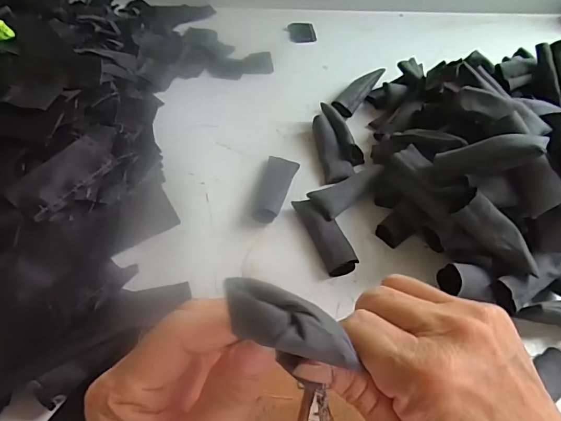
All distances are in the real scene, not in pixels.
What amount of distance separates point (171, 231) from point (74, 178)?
12.4 cm

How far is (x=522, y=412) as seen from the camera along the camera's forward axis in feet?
0.484

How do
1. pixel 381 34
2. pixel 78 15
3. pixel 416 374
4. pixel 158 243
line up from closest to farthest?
pixel 416 374
pixel 158 243
pixel 78 15
pixel 381 34

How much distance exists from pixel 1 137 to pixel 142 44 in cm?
31.2

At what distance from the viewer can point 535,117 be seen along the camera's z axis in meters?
0.448

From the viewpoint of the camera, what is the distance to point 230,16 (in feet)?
2.587

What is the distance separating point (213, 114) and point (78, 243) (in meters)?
0.279

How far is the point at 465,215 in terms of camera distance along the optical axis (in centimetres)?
40.9

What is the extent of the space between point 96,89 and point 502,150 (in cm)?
48.9

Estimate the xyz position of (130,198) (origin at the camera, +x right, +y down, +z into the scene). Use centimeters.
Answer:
(-17.5, -1.4, 48.5)

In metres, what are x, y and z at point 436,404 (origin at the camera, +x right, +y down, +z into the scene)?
(0.052, 0.064, 0.138)

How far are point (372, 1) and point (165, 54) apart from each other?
101.7 centimetres

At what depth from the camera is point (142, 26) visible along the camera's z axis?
73.5cm

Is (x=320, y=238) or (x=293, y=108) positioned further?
(x=293, y=108)

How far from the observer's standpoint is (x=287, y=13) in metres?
0.842

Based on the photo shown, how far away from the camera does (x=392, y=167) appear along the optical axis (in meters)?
0.499

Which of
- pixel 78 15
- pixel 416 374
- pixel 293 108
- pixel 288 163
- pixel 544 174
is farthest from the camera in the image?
pixel 78 15

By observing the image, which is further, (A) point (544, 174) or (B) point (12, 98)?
(B) point (12, 98)

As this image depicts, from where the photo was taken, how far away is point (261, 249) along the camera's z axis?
478mm

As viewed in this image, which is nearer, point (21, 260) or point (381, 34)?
point (21, 260)

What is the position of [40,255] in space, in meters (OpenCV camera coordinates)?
(-0.246, 0.046, 0.426)

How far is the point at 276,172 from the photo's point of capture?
21.24 inches

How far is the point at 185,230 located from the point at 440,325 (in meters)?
0.371
